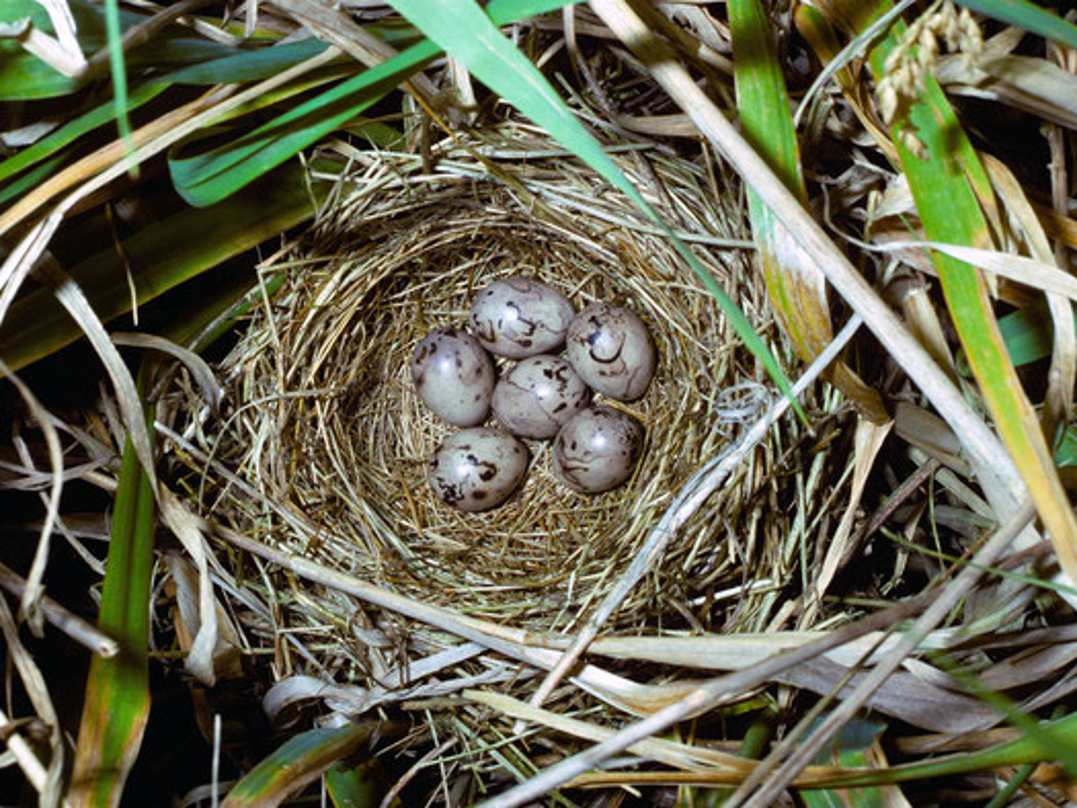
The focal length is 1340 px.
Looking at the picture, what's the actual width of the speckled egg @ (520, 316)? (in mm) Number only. 18
